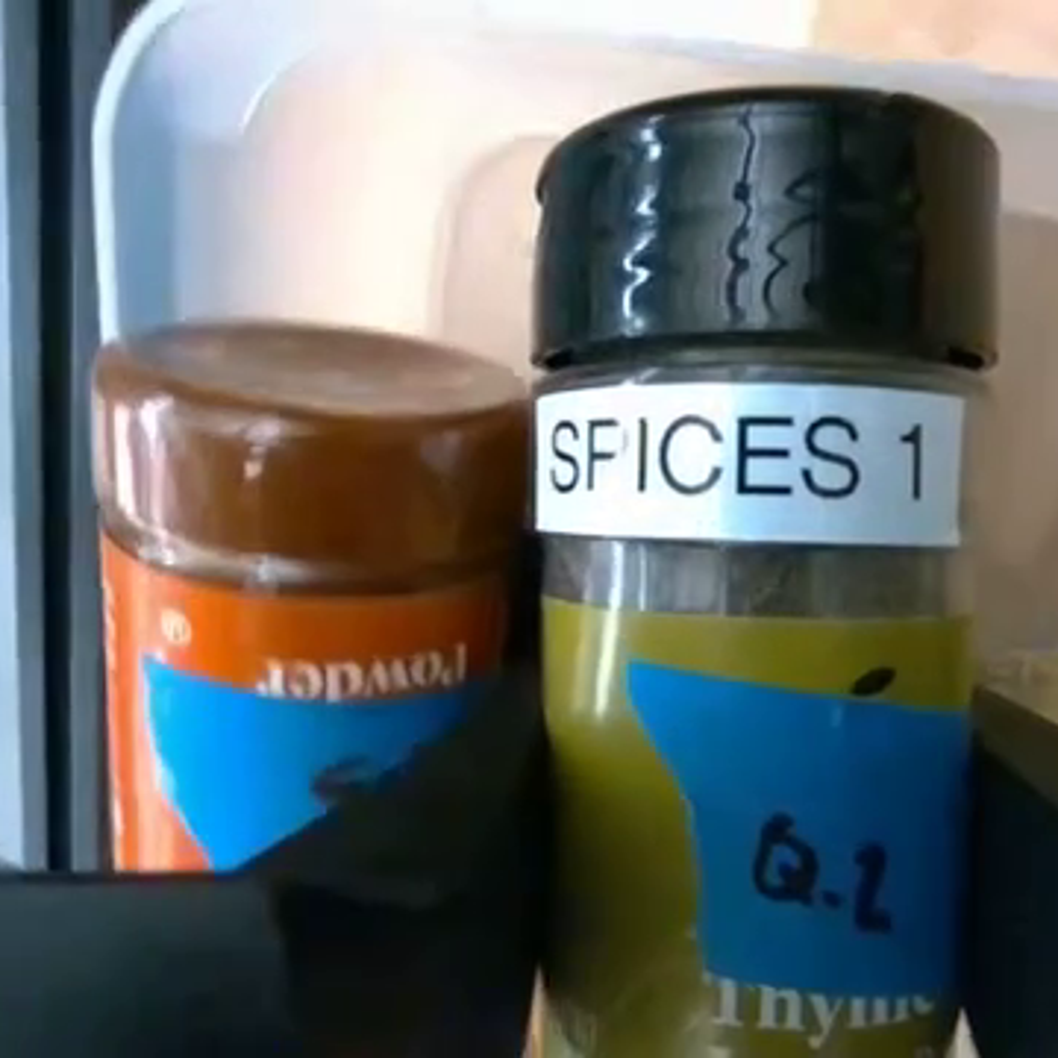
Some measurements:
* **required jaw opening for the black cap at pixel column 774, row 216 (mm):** 20
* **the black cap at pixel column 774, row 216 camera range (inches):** 2.9
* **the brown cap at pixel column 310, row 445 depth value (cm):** 8.3
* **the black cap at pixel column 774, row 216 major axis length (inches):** 1.6
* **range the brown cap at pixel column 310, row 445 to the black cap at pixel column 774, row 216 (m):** 0.043
